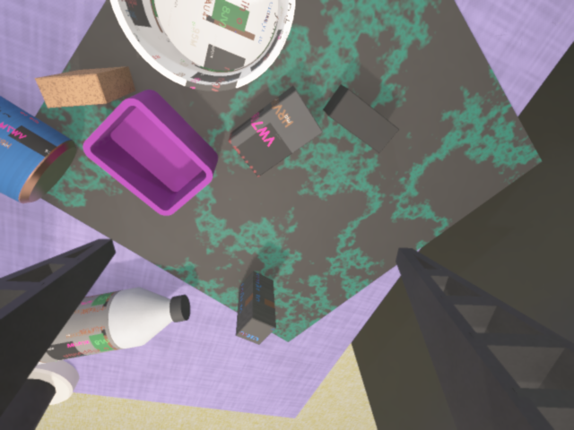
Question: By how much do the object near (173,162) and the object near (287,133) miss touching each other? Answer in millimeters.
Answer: 24 millimetres.

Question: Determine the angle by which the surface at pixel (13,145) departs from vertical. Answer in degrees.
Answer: 46°.

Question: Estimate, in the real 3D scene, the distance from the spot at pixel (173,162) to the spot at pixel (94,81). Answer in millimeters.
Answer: 99 millimetres.

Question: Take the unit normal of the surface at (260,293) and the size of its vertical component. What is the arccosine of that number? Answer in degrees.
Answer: 90°.

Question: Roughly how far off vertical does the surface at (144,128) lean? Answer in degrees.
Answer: 90°.

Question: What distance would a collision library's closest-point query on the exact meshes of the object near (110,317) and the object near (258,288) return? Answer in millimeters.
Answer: 58 millimetres.

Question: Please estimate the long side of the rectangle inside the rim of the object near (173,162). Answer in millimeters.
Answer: 78 millimetres.

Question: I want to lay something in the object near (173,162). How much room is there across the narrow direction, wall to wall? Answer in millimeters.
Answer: 56 millimetres.

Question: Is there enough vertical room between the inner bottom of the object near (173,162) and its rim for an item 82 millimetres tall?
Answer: No.

